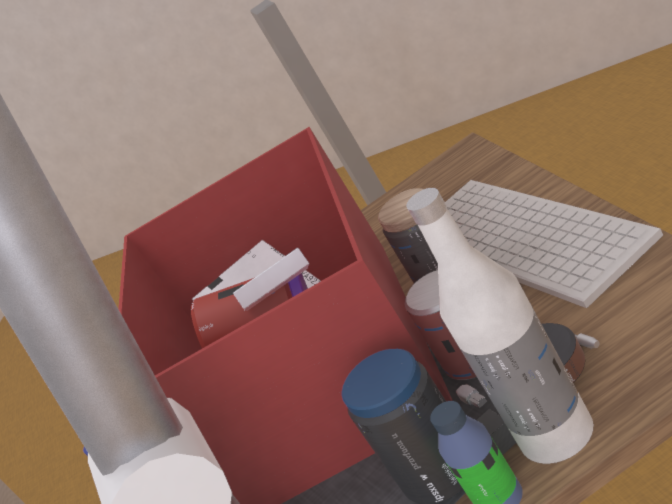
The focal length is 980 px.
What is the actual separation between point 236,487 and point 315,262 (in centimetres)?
42.5

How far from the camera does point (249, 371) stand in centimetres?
100.9

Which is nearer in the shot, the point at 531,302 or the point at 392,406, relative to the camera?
the point at 392,406

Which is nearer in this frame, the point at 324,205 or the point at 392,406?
the point at 392,406

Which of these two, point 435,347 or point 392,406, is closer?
point 392,406

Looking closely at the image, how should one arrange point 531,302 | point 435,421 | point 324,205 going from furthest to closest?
point 324,205, point 531,302, point 435,421

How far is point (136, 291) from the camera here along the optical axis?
125.5 centimetres

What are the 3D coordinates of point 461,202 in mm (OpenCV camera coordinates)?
(177, -70, 1382)

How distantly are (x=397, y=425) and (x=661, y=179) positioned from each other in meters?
2.100

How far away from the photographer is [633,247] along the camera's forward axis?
1119 millimetres

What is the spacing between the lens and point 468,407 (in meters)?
1.065

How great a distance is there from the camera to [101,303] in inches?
31.42

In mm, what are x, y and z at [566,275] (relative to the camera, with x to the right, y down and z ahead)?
(266, 27, 1135)

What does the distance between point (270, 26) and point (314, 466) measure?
1.637 meters

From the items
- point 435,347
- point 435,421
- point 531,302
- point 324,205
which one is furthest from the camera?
point 324,205

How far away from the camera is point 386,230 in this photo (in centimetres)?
116.8

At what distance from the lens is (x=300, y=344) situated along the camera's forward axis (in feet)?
3.293

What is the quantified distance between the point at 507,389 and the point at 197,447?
0.286 m

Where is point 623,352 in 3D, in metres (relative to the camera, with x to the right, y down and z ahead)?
(0.296, 0.104, 1.016)

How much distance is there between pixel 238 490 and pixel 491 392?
0.329 m

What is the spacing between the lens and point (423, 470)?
0.946 meters

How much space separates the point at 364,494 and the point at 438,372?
167mm

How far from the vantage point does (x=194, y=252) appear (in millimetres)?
1375
